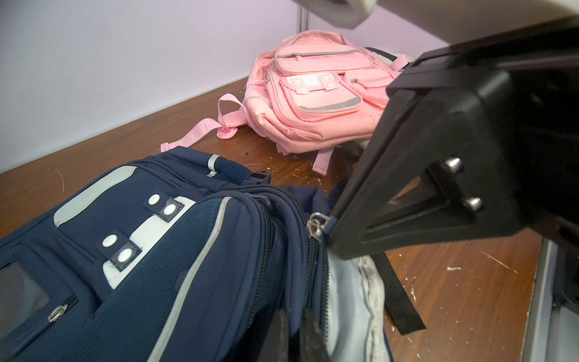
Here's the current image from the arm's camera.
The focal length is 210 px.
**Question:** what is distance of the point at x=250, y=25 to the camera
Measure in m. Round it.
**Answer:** 0.56

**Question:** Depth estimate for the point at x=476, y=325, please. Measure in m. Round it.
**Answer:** 0.22

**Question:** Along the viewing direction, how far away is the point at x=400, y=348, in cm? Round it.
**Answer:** 20

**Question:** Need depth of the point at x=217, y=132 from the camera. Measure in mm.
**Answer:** 415

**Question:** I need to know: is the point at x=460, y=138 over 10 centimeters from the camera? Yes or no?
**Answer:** no

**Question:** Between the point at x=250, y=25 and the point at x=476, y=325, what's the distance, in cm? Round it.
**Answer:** 71

